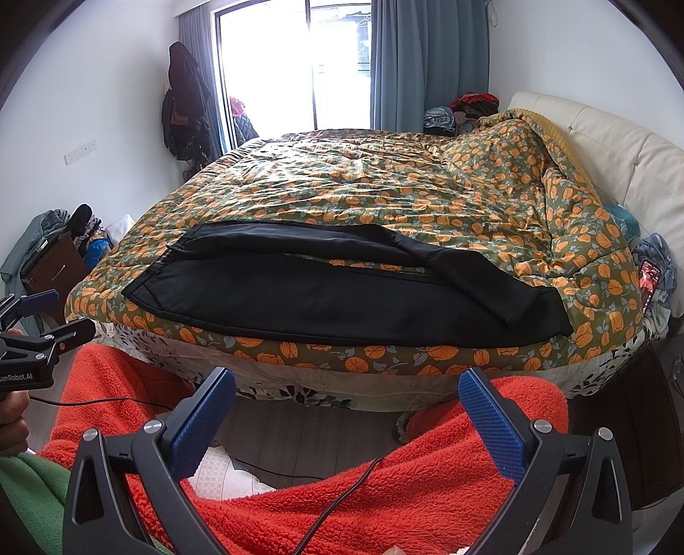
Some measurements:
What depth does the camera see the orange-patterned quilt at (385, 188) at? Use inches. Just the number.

32.8

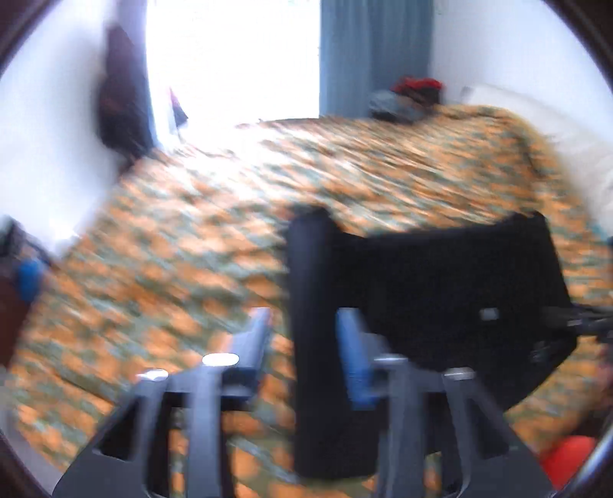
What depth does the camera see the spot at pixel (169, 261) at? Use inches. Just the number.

17.0

